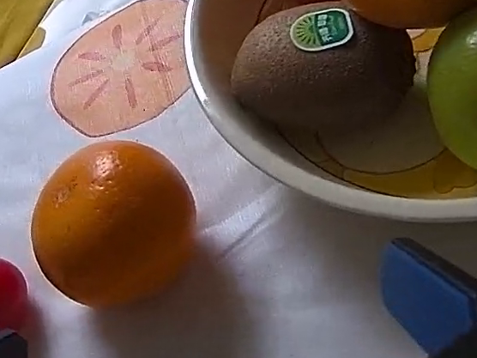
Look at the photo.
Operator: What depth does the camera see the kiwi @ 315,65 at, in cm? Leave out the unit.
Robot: 20.5
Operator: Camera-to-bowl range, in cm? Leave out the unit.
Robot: 20.7
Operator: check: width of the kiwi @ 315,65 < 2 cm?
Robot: No.
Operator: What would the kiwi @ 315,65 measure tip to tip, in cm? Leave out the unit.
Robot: 6.3
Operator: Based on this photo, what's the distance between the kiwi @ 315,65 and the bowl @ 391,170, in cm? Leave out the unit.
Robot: 4.5
